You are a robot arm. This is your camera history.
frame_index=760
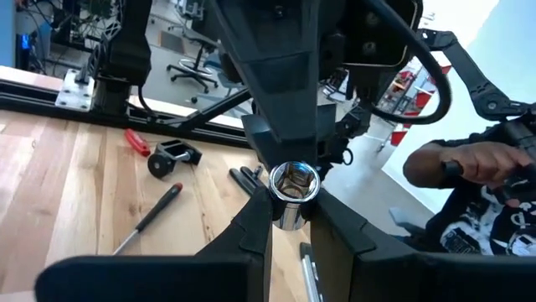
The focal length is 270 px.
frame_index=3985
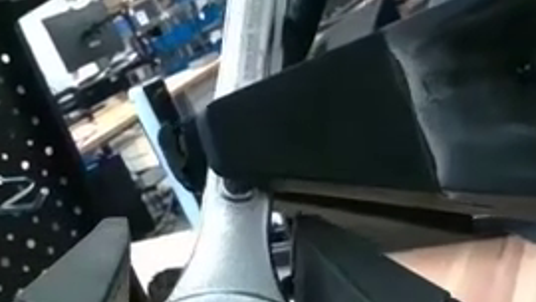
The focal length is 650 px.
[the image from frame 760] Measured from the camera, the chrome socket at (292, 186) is 9.9 centimeters away.
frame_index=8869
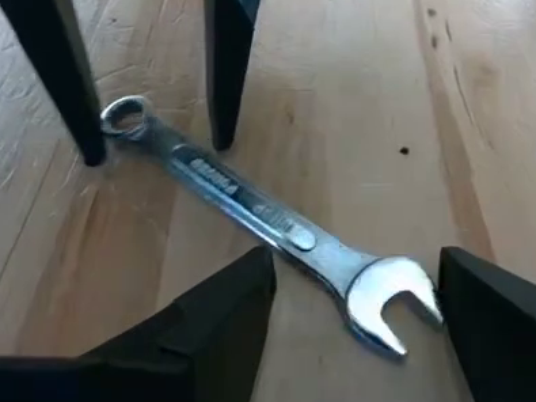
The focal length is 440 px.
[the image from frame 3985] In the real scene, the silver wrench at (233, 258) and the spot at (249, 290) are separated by 0.6 centimeters, point to point.
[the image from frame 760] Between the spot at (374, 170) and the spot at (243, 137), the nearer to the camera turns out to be the spot at (243, 137).
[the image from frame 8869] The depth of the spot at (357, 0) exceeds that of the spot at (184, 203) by 5.0 centimeters.
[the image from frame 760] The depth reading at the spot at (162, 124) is 55.0 centimeters.
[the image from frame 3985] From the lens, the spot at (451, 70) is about 12.3 centimeters away.
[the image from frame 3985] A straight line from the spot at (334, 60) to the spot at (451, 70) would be 2.2 centimeters long.
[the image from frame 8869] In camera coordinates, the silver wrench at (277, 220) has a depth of 11.5 centimeters.
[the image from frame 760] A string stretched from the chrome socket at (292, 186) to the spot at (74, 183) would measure 37.7 centimeters.
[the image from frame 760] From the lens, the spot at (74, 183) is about 36.1 centimeters away.
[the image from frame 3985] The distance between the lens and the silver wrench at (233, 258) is 9.9 centimeters.
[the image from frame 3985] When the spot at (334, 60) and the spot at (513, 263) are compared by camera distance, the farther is the spot at (513, 263).
